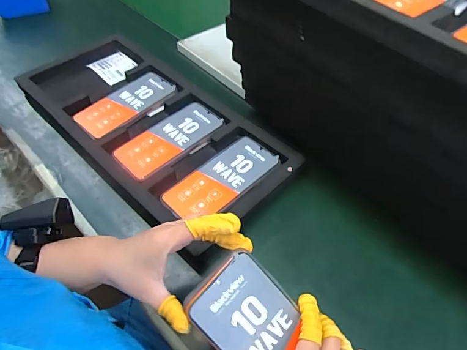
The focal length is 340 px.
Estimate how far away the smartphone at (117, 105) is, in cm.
59.1
